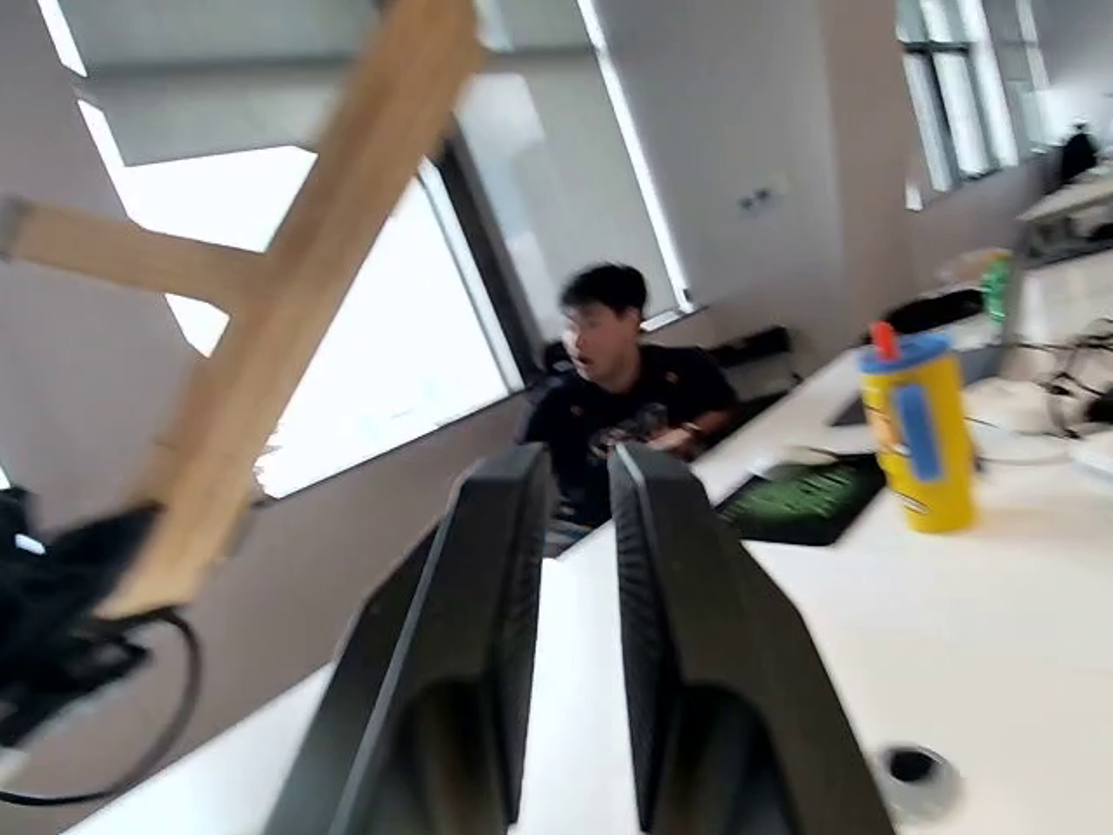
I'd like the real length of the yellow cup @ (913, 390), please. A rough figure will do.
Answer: 21 cm
